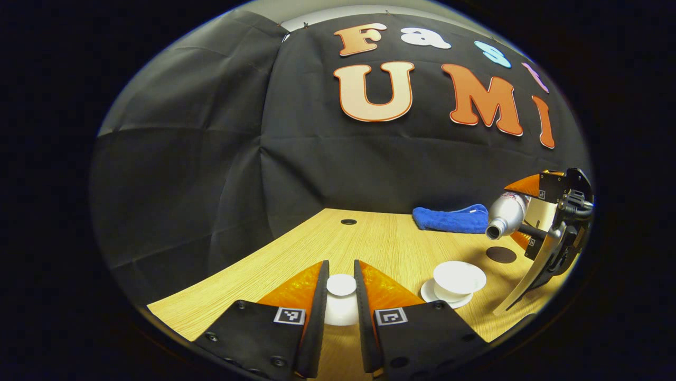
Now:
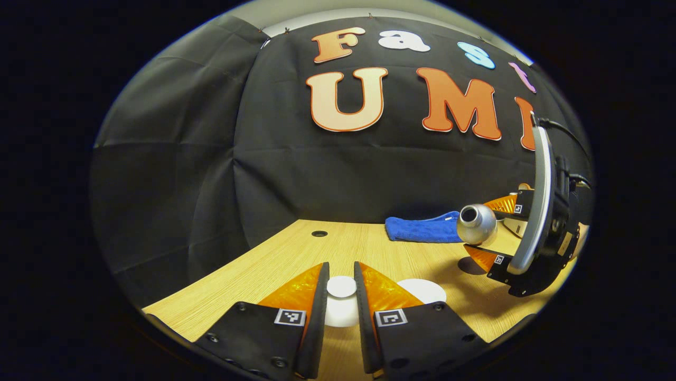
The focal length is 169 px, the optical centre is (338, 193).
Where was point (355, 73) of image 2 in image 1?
[382, 66]
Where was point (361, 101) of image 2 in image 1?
[390, 93]
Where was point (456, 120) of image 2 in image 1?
[481, 115]
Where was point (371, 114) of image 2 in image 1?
[400, 105]
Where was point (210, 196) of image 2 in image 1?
[237, 183]
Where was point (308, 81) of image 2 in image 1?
[336, 73]
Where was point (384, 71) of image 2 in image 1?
[411, 65]
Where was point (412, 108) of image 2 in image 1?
[439, 101]
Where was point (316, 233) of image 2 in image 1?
[345, 221]
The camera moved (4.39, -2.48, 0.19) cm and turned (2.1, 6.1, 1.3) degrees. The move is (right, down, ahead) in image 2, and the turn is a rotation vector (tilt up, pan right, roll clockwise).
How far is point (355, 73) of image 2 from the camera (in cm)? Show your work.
Match in image 1: (382, 66)
Lens distortion: too large to triangulate
Depth ≈ 50.6 cm
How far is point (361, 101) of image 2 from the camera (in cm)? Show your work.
Match in image 1: (390, 93)
Lens distortion: too large to triangulate
Depth ≈ 53.8 cm
